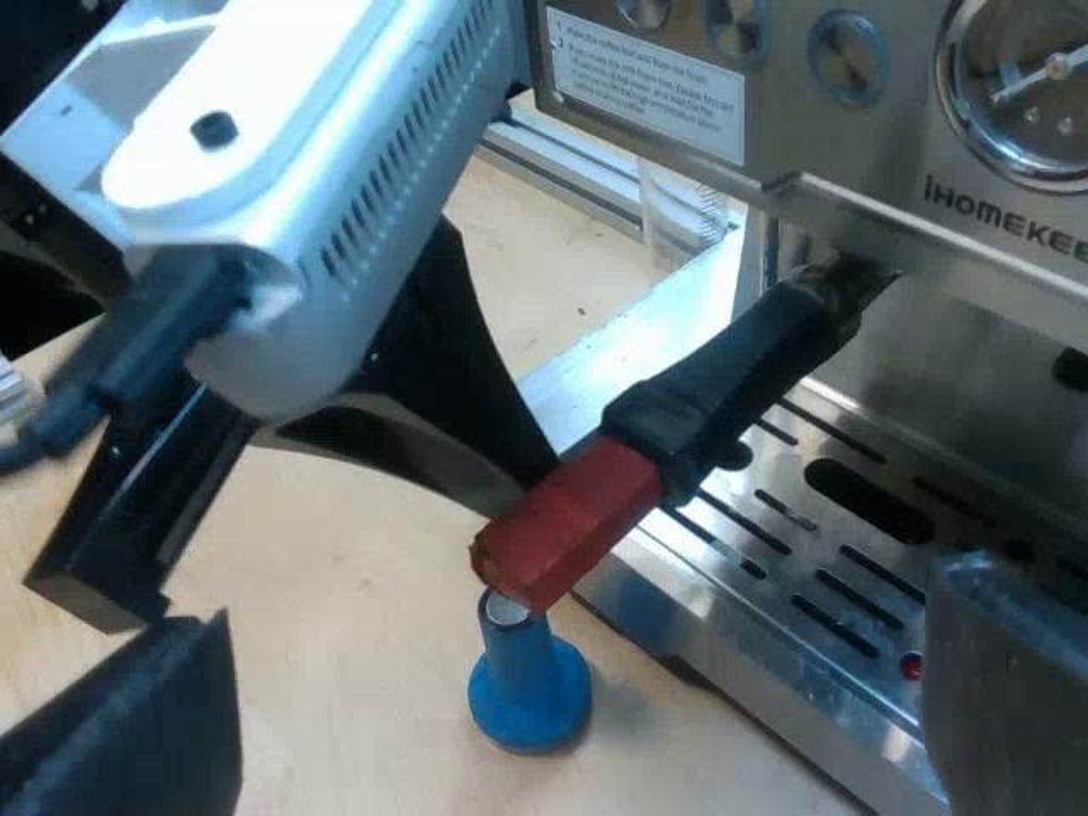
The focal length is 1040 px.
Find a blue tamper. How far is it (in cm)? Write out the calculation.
Pixel: (527, 689)
Edges: (475, 667), (591, 682)
Size in the image = √((591 - 475)² + (682 - 667)²) = 117 px
Actual size ≈ 4.7 cm
Distance from the camera = focal length · actual size / size in the image = 1040 · 4.7 / 117 = 41.8 cm
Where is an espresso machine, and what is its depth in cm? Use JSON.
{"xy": [952, 187], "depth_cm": 22.4}
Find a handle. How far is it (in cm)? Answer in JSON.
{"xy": [714, 400], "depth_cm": 26.0}
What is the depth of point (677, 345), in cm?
49.8
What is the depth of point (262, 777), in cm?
41.8
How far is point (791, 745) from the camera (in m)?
0.406
